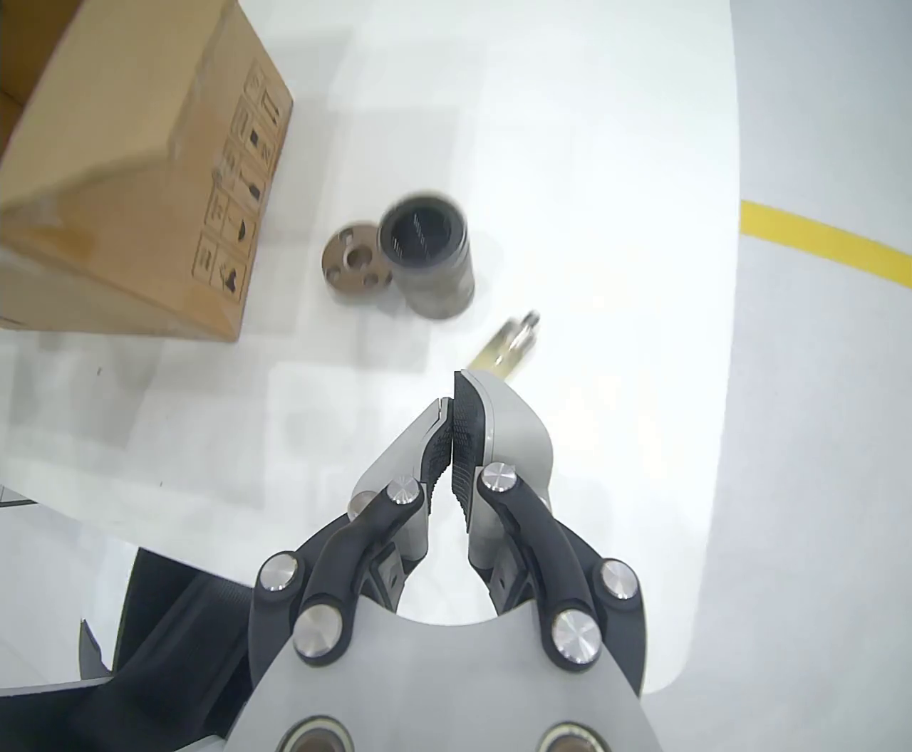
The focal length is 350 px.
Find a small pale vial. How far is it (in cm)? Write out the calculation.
Location: (509, 341)
Endpoints: (494, 334), (523, 358)
Size in pixels = √((523 - 494)² + (358 - 334)²) = 38 px
Physical size ≈ 2.6 cm
Depth = focal length × physical size / size in pixels = 350 × 2.6 / 38 = 23.9 cm
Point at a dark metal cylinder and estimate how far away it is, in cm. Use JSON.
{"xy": [427, 262], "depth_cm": 19.2}
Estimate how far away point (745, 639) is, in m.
0.708
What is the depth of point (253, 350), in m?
0.282
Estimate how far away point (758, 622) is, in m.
0.709
